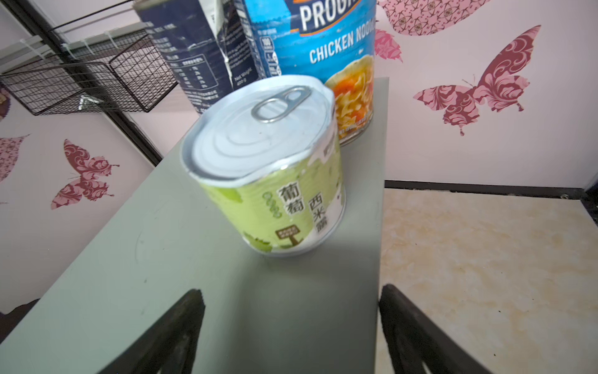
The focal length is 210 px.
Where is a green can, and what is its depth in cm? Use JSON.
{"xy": [260, 151], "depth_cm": 8.5}
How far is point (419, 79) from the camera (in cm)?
40.4
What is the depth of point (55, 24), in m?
0.498
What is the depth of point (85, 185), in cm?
61.2
